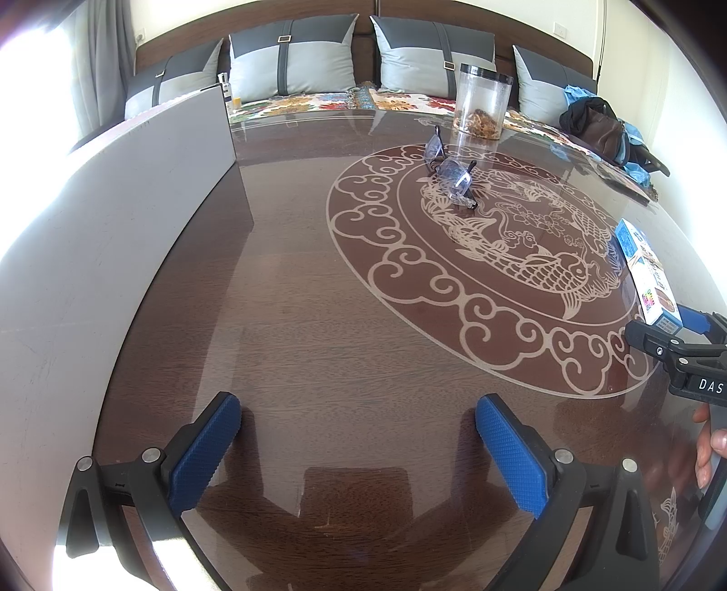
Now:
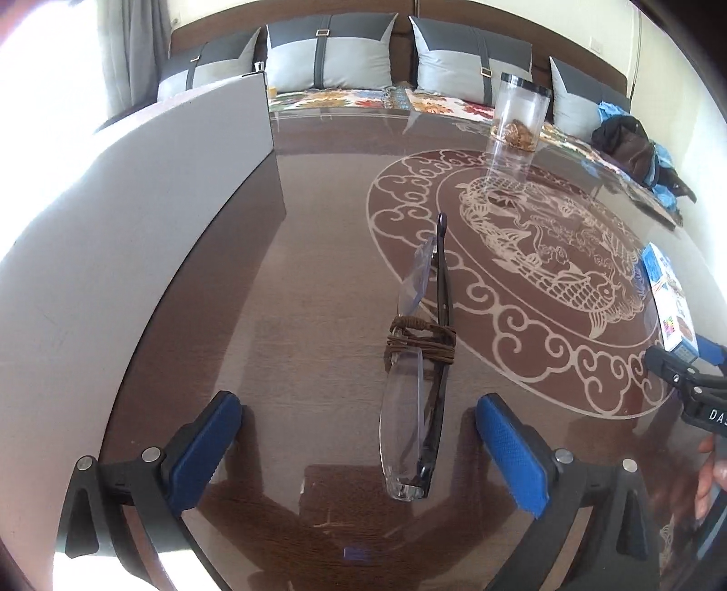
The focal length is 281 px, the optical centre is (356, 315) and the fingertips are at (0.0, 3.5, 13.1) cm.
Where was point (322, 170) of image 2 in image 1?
[284, 177]
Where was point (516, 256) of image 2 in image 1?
[481, 244]
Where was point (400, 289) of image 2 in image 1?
[363, 289]
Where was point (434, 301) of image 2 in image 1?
[396, 297]
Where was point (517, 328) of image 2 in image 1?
[485, 316]
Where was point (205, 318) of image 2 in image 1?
[179, 333]
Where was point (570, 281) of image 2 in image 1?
[539, 264]
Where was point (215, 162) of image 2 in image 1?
[178, 178]
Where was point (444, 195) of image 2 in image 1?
[405, 191]
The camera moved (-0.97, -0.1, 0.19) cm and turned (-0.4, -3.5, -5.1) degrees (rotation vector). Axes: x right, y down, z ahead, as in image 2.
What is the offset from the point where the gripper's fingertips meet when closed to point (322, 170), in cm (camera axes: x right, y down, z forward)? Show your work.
Match in image 1: (284, 177)
Lens distortion: too large to triangulate
Depth: about 23.7 cm
Right of the camera: about -3.2 cm
Down from the camera: about -13.6 cm
From the fingertips = (right, down, depth) - fingertips = (-3.2, -13.6, 23.7) - (0.0, 3.5, 13.1) = (-3.2, -17.1, 10.6) cm
Would the fingertips close on that exact spot? no
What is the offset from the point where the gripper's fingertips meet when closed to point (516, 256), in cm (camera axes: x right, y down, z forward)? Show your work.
Match in image 1: (481, 244)
Lens distortion: too large to triangulate
Depth: about 17.1 cm
Right of the camera: about 11.3 cm
Down from the camera: about -4.1 cm
From the fingertips = (right, down, depth) - fingertips = (11.3, -4.1, 17.1) - (0.0, 3.5, 13.1) = (11.3, -7.6, 4.0) cm
Would the fingertips close on that exact spot? no
